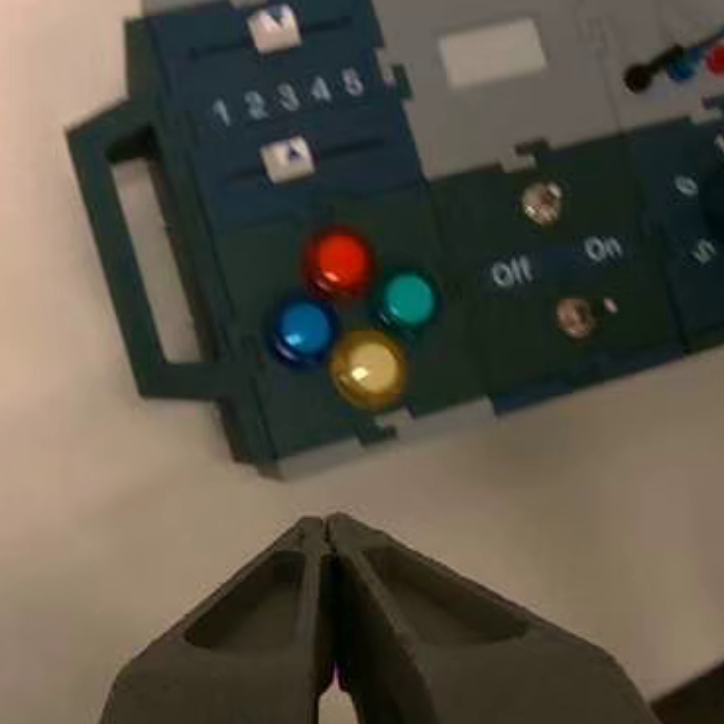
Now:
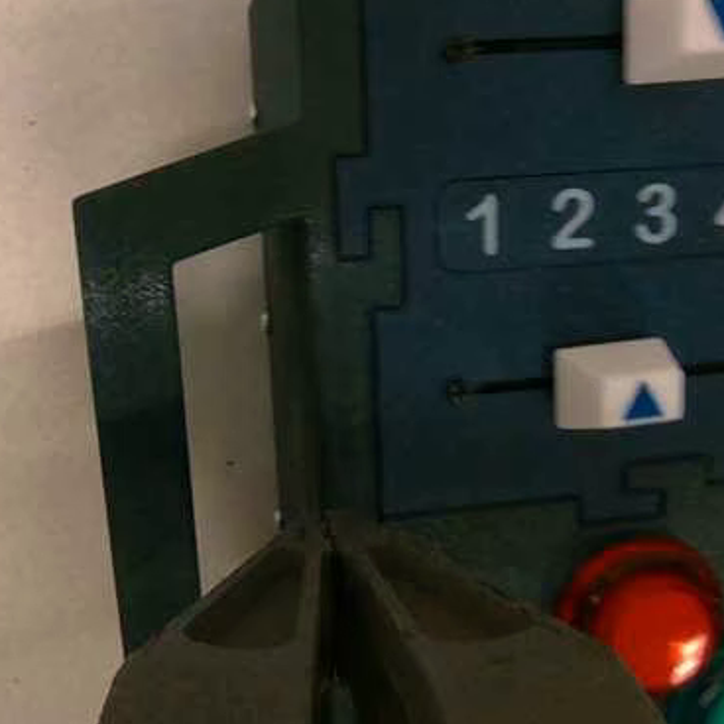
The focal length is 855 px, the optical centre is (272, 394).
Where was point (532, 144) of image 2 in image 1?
[232, 81]
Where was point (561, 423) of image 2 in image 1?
[273, 181]
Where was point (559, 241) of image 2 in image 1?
[253, 114]
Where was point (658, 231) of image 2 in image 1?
[291, 104]
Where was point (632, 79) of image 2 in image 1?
[260, 50]
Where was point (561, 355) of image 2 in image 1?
[263, 149]
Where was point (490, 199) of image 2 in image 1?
[219, 101]
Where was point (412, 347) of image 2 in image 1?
[206, 163]
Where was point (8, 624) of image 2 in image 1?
[62, 427]
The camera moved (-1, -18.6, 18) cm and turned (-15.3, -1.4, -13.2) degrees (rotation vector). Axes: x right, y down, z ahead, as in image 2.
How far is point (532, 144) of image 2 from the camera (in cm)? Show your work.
Same point in image 1: (232, 81)
Lens distortion: small
Corrected for the turn = (232, 81) rotated by (15.3, 1.4, 13.2) degrees = (361, -210)
Parallax in y = -210 - 144 = -354 px
Pixels from centre = -210 - 394 = -604 px
Depth = (focal length * move down - pixels from centre * move ahead) / parallax = (855 * (-18.6) - (-604) * 18) / (-354) = (-15903 - (-10872)) / (-354) = -5031 / (-354) = 14.2 cm
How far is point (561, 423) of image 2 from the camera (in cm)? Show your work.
Same point in image 1: (273, 181)
Lens distortion: small
Corrected for the turn = (273, 181) rotated by (15.3, 1.4, 13.2) degrees = (378, -74)
Parallax in y = -74 - 423 = -497 px
Pixels from centre = -74 - 394 = -468 px
Depth = (focal length * move down - pixels from centre * move ahead) / parallax = (855 * (-18.6) - (-468) * 18) / (-497) = (-15903 - (-8424)) / (-497) = -7479 / (-497) = 15.0 cm
